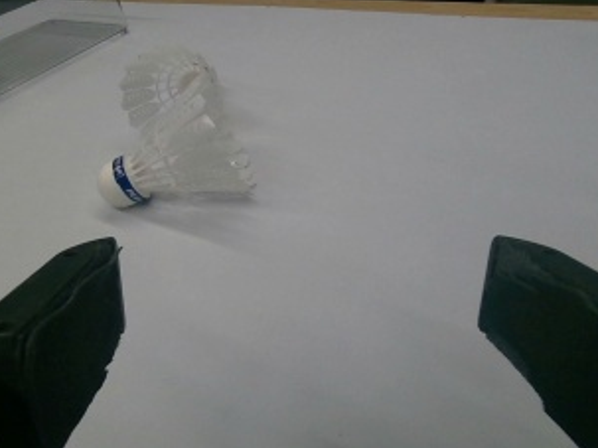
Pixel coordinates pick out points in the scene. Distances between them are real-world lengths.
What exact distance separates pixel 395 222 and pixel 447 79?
15.3 centimetres

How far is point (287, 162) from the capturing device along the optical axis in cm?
24.8

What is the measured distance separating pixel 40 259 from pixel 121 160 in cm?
6.4

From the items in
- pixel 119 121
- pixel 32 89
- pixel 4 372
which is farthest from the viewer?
pixel 32 89

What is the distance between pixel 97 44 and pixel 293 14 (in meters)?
0.20

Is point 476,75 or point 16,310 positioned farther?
point 476,75

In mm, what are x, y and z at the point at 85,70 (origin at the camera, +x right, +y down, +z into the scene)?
(-198, -144, 384)

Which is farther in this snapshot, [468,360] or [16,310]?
[468,360]

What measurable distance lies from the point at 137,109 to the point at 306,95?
117 mm

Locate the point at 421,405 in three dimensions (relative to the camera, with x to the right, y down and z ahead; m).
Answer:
(0.040, 0.059, 0.142)

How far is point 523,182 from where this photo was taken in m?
0.22

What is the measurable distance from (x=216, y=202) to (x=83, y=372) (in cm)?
16.3

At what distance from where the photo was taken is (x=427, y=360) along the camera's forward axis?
15.4cm

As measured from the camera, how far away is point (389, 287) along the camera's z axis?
17.9cm

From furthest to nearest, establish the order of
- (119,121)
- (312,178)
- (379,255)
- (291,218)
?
(119,121), (312,178), (291,218), (379,255)

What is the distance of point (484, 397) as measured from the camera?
143mm

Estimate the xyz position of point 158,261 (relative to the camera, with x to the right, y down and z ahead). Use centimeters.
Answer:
(-6.6, 1.8, 19.8)

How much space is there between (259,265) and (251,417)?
68 mm

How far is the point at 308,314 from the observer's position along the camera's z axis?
17.1 cm

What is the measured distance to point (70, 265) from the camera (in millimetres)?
72

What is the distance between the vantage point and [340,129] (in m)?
0.27

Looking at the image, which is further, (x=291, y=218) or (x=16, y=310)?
(x=291, y=218)

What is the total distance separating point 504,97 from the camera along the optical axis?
28.4cm
